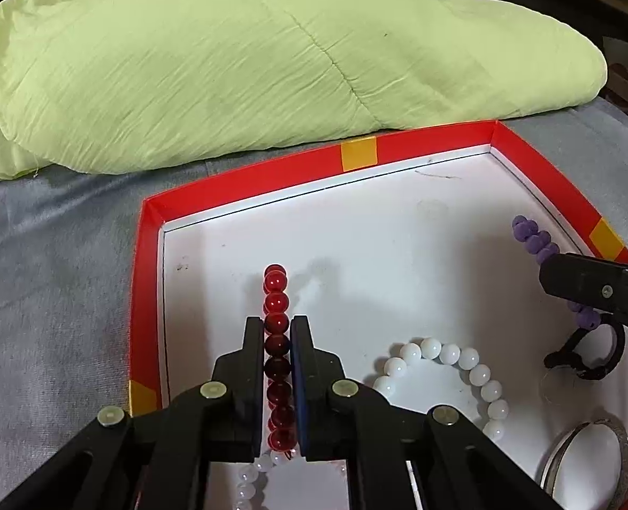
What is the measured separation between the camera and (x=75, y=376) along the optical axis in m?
0.142

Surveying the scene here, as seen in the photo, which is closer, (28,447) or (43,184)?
(28,447)

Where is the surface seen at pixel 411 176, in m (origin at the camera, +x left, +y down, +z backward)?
(-0.068, -0.053, -0.213)

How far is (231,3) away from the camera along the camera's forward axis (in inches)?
7.09

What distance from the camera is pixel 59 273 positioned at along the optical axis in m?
0.191

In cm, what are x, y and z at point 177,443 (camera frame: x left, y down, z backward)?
(2.8, 4.2, -5.9)

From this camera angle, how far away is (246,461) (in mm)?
69

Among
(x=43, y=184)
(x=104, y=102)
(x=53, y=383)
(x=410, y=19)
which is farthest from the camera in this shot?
(x=43, y=184)

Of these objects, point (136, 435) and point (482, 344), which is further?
point (482, 344)

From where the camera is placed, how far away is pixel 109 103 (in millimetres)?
183

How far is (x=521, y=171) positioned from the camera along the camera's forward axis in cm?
20.7

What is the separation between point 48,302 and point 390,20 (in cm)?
34.3

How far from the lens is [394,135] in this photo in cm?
20.2

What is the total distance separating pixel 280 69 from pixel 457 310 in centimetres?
19.5

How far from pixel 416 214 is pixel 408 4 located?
19.7 cm

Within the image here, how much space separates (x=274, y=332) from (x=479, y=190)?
0.557 ft

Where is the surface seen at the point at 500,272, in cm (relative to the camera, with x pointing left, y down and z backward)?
(-10.5, 1.1, -16.2)

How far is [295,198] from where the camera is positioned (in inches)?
8.05

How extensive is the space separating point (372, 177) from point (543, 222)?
4.93 inches

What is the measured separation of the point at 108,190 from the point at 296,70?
0.196m

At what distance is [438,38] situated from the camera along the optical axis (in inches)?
8.80

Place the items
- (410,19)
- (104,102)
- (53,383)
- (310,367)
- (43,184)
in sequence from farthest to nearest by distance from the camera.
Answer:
(43,184)
(410,19)
(104,102)
(53,383)
(310,367)

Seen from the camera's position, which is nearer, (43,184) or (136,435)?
(136,435)
